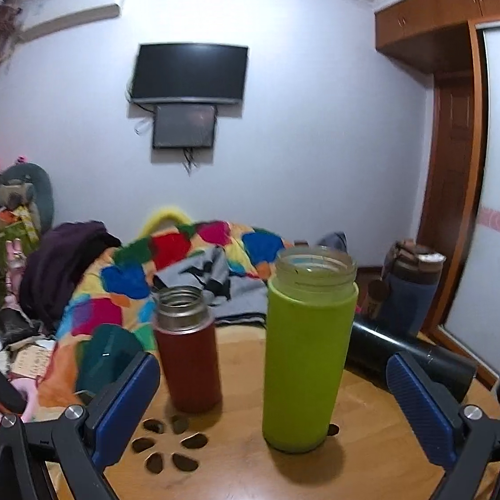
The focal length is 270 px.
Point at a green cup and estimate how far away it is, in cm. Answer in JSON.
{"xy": [307, 350], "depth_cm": 17.2}
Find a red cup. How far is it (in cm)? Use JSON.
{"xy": [187, 350], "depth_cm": 22.3}
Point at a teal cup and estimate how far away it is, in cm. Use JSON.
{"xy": [107, 361], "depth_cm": 23.3}
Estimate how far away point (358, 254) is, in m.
2.374
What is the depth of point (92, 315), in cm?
55.2
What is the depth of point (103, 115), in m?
1.305
